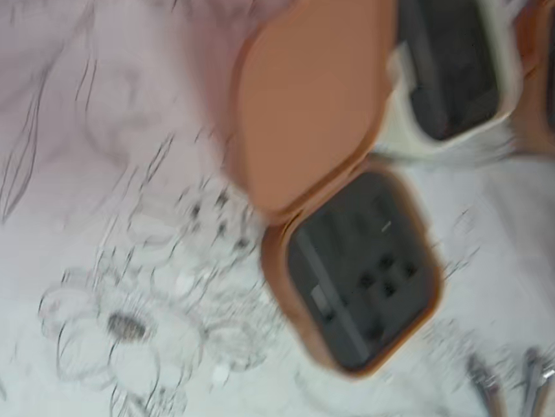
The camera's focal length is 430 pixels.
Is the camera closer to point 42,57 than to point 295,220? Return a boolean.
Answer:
True
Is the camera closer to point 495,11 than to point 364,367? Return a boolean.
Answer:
False
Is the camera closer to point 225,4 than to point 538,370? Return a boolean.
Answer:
True
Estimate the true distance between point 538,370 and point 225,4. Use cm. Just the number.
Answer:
35.4
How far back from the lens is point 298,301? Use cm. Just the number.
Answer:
28.2
